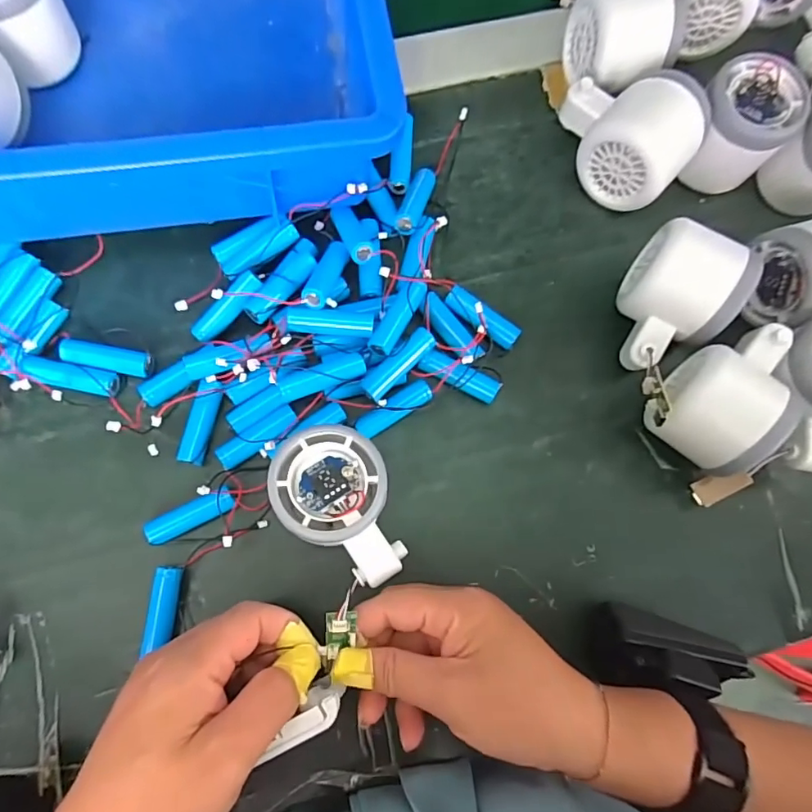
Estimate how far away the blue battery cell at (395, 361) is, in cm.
30.1
